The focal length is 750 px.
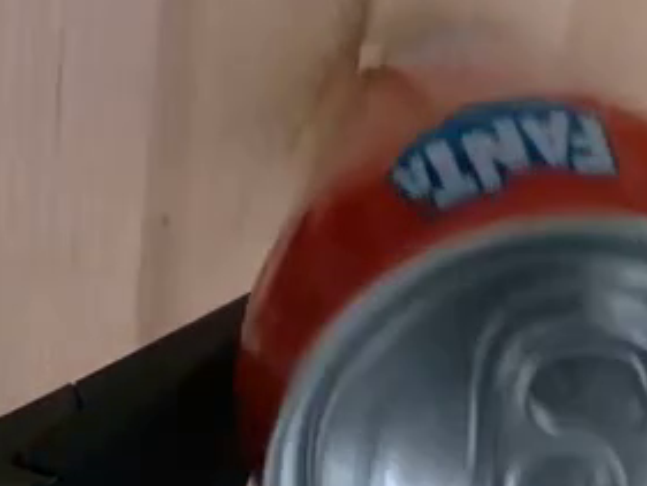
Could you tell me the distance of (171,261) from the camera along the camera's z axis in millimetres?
195

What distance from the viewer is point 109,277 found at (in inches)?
7.81

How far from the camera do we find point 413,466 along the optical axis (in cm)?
7.3

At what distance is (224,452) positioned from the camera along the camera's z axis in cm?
9.2

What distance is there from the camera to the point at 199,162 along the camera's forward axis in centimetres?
18.5

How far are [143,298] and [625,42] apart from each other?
0.438ft

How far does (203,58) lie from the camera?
0.576 feet

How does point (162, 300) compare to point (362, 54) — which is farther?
point (162, 300)

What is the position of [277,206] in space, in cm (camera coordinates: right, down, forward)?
(-1.0, -0.9, 18.7)

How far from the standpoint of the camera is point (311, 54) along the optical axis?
172 mm

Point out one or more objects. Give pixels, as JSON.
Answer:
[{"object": "orange Fanta can", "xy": [507, 208]}]

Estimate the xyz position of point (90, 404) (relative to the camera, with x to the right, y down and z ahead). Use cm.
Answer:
(-2.1, 1.5, 7.7)

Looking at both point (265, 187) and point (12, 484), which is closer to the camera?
point (12, 484)

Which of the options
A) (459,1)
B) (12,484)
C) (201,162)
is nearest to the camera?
(12,484)

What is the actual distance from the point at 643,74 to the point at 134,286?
135mm

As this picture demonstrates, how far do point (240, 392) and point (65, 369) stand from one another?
13.9 cm

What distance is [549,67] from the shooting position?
0.167 meters
